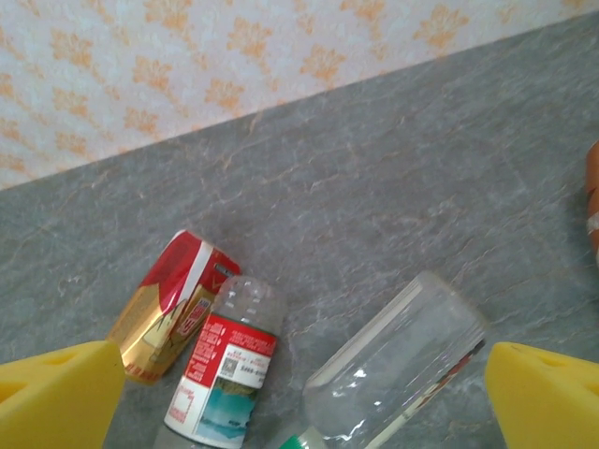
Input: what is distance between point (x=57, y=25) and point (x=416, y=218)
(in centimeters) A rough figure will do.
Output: About 46 centimeters
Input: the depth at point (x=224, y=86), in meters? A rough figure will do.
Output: About 0.49 meters
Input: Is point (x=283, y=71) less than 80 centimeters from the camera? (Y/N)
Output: Y
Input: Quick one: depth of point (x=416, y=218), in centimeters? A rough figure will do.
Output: About 35 centimeters
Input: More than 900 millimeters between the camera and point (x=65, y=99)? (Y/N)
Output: N
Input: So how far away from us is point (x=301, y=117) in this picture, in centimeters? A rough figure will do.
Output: About 48 centimeters
